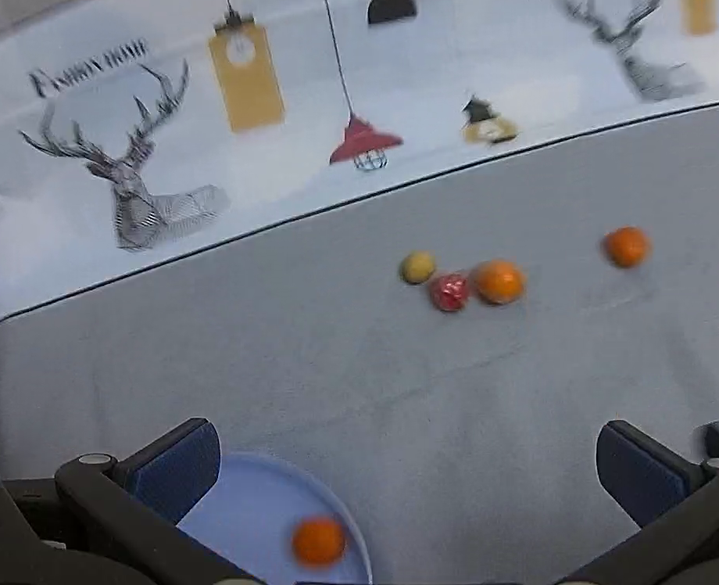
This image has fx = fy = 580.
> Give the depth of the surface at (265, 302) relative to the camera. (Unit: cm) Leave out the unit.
51
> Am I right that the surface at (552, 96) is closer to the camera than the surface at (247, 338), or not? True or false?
False
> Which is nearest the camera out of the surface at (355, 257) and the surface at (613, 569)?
surface at (613, 569)
